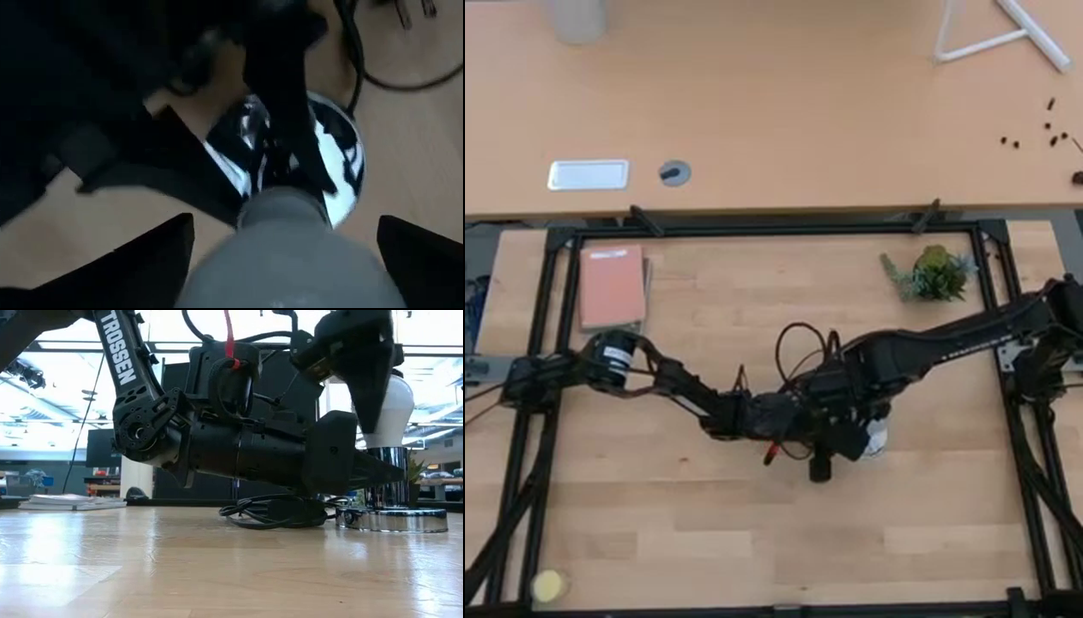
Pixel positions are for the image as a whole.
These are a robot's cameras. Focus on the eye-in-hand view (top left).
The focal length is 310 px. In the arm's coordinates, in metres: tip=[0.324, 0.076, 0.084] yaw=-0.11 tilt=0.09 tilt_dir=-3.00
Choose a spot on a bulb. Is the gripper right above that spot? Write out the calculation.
Bulb: pixel (280, 277)
Spot straight below the gripper: (288, 223)
Offset right in the picture ~ -0.002 m
Offset up in the picture ~ 0.009 m, after correcting for the viewing angle (in raw pixels, the point is below the landing spot)
Picture right, in the arm's axes = (cos(yaw), sin(yaw)) = (cos(-0.11), sin(-0.11)) = (0.994, -0.110)
Picture up, in the arm's axes = (-sin(yaw), cos(yaw)) = (0.110, 0.994)
Move = offset right * picture right + offset up * picture up = -0.002 * (0.994, -0.110) + 0.009 * (0.110, 0.994) = (-0.001, 0.009) m
Goal = tip + move = (0.324, 0.076) + (-0.001, 0.009) = (0.323, 0.085) m
Length of the move = sqrt((-0.001)**2 + 0.009**2) = 0.009 m
Lined up (within 0.02 m)? 0.009 < 0.02, so yes
